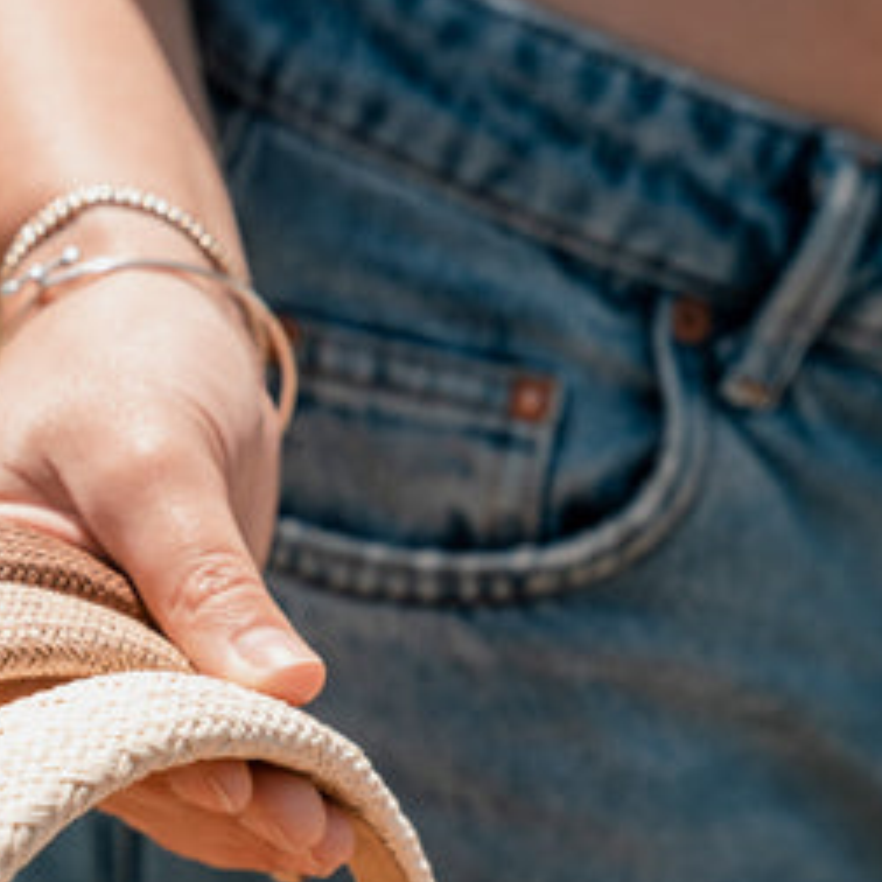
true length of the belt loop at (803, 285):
5 centimeters
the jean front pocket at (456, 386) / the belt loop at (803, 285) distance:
7 centimeters
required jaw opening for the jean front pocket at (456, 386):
12 centimeters
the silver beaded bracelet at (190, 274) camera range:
80 centimeters
